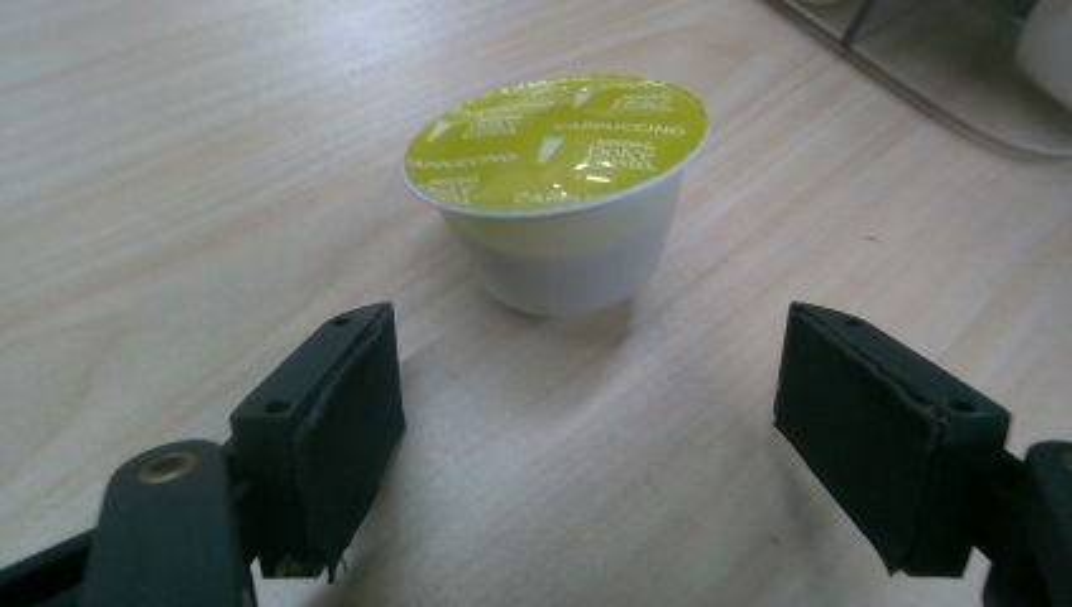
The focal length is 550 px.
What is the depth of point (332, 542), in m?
0.070
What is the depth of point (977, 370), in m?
0.122
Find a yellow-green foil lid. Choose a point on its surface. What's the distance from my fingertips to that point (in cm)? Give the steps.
Where the fingertips would meet: at (583, 340), depth: about 11.4 cm
Yellow-green foil lid: at (549, 145), depth: about 9.1 cm
Ahead = object depth - fingertip depth = 9.1 - 11.4 = -2.3 cm
Right of the fingertips: about -0.7 cm
Down from the fingertips: about -3.4 cm
Straight-line distance = sqrt(ahead^2 + right^2 + down^2) = sqrt((-2.3)^2 + (-0.7)^2 + (-3.4)^2) = 4.2 cm
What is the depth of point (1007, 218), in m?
0.145
